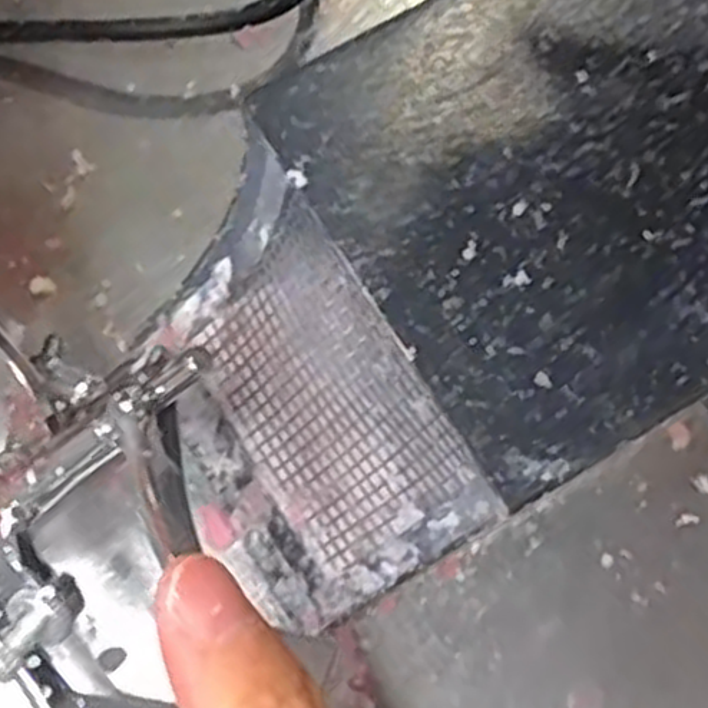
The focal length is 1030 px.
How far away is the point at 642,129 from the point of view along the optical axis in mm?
180

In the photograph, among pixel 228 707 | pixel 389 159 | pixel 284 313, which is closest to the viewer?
pixel 228 707

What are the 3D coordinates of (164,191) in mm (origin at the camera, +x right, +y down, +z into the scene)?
(-48, -41, 265)

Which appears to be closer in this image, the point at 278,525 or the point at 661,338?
the point at 661,338

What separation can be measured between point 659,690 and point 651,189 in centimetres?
12.2

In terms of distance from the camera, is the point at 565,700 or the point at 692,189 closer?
the point at 692,189

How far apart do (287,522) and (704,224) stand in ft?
0.366

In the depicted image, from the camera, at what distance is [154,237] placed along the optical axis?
26.2cm

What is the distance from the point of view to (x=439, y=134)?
7.00 inches

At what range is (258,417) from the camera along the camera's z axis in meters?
0.236

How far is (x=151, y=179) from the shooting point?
266mm

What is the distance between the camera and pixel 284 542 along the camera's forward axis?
236 mm

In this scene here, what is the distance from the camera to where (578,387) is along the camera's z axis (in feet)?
0.544

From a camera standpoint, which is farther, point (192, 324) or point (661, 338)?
point (192, 324)

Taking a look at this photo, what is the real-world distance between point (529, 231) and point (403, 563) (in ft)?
0.259

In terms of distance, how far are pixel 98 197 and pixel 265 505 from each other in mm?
91

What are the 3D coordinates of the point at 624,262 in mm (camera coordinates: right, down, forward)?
(44, -15, 173)

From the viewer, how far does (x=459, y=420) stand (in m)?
0.163

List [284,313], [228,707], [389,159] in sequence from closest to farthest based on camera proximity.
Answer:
[228,707], [389,159], [284,313]

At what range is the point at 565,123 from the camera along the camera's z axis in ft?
0.588

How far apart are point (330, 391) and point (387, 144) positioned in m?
0.061

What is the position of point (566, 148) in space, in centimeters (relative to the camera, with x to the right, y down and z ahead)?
(3.5, -3.4, 17.8)
